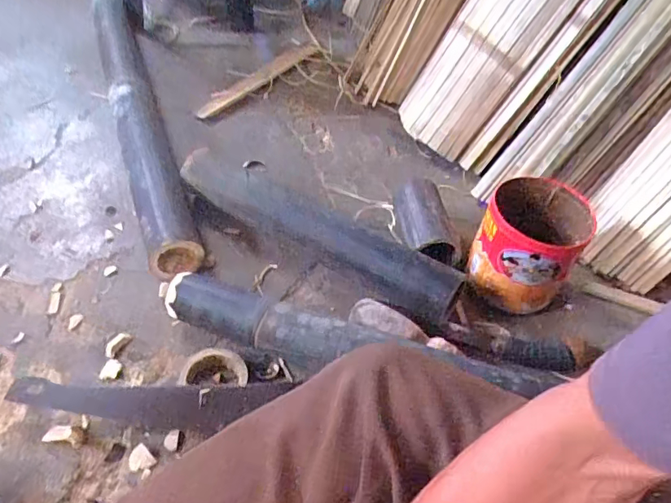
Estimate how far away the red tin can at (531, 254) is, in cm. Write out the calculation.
Edge pixels: (563, 183), (489, 303)
Physical size: about 21.6 cm
Size in the image = sqrt((563 - 489)^2 + (303 - 183)^2) = 141 px
Focal length: about 500 px
Depth = focal length * physical size / size in the image = 500 * 21.6 / 141 = 76.6 cm
